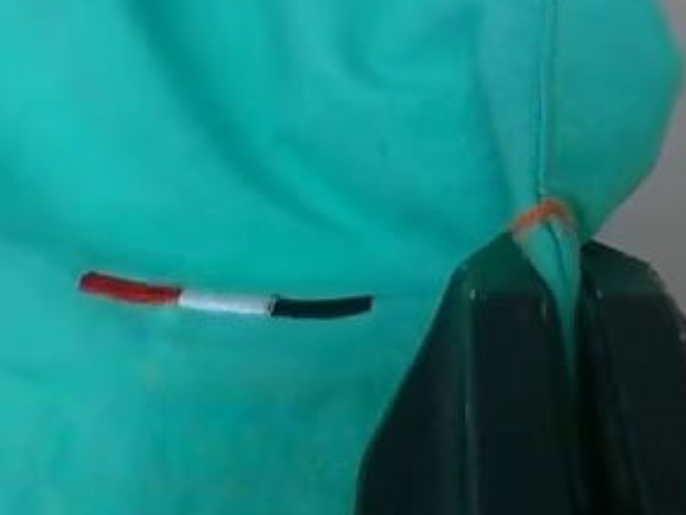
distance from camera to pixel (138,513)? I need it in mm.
Approximately 114 mm
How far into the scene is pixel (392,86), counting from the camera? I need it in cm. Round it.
Approximately 12 cm
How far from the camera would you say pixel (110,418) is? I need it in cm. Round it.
Approximately 12 cm
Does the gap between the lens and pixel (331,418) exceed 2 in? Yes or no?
Yes
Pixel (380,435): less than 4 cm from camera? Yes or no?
No
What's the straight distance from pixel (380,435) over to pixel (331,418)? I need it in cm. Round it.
Approximately 4 cm
